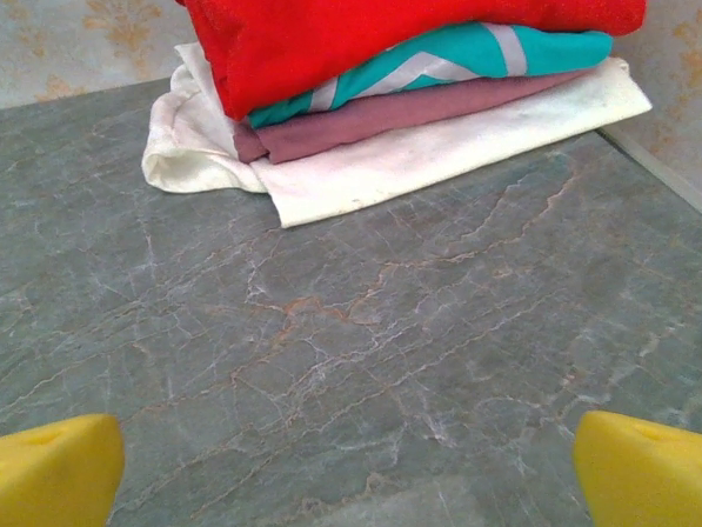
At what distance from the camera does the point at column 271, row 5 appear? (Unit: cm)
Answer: 24.1
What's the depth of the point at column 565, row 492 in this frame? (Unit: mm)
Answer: 151
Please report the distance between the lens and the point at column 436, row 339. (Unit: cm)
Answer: 19.2
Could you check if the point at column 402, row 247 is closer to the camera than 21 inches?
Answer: yes
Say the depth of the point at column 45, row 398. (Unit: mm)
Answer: 183
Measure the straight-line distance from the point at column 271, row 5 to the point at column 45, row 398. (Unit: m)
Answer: 0.216
